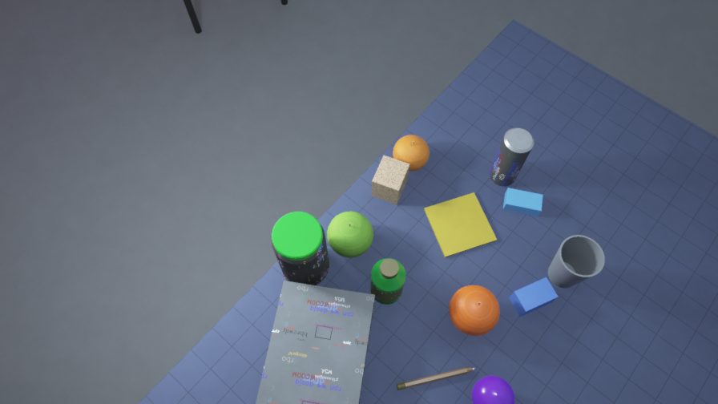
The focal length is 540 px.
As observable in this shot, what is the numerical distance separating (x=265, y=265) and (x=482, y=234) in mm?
947

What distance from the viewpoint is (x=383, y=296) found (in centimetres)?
91.2

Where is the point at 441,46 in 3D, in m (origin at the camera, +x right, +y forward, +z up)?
(0.333, 2.181, 0.628)

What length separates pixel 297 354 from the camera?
0.861m

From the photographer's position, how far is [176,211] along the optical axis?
1.861m

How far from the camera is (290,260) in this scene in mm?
849

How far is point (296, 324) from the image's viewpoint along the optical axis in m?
0.883

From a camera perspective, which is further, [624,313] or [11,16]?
[11,16]

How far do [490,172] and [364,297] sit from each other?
0.365 m

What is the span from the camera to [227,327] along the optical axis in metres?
0.939

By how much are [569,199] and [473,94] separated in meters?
0.301

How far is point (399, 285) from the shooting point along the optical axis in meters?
0.884

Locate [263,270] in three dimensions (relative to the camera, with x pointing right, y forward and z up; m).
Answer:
(-0.314, 1.766, -0.225)

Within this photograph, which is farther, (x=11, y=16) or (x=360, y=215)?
(x=11, y=16)

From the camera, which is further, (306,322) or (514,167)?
(514,167)

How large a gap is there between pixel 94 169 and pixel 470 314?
1.579m

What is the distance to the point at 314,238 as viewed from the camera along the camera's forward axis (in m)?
0.848

